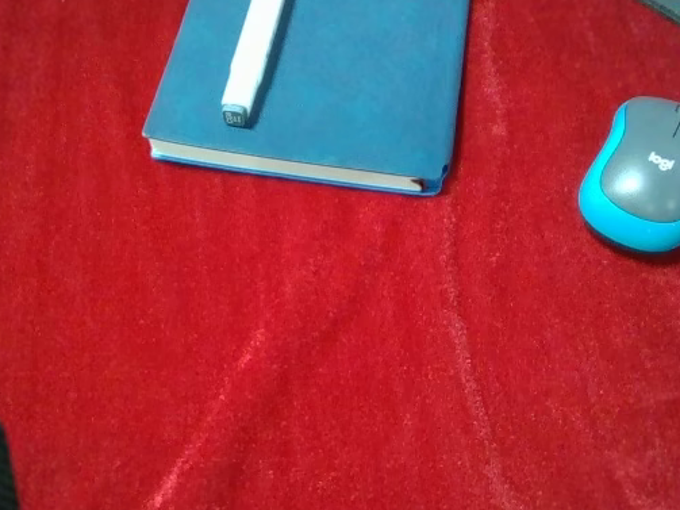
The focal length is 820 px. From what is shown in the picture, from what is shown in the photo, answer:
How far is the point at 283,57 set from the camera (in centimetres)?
44.8

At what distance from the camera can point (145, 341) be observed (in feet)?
1.245

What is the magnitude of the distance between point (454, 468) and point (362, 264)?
10.7cm

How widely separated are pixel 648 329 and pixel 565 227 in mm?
63

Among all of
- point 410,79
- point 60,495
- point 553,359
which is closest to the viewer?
point 60,495

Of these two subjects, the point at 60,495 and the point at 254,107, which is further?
the point at 254,107

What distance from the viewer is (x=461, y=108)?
45.3 cm

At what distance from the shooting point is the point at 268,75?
1.443ft

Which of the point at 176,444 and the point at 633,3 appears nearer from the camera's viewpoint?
the point at 176,444

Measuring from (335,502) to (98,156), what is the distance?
0.722 ft

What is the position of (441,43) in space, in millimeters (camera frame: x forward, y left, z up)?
(458, -56, 116)

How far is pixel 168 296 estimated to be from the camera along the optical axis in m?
0.392

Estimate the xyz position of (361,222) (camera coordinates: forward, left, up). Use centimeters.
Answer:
(41.4, -1.1, 1.6)

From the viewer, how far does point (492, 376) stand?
1.224 feet

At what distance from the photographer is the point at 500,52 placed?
1.559 ft

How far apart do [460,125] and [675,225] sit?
0.122 m

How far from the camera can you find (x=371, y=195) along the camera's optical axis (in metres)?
0.423

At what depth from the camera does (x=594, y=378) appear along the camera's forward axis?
37.3 centimetres

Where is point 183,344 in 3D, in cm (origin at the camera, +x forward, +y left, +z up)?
(37.9, 7.3, -4.1)

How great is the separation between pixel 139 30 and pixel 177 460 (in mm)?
260

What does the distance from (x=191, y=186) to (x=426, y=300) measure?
13.6 centimetres

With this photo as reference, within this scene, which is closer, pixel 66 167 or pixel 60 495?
pixel 60 495

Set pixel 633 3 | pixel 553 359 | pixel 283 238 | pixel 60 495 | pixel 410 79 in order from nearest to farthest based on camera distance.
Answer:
pixel 60 495 < pixel 553 359 < pixel 283 238 < pixel 410 79 < pixel 633 3
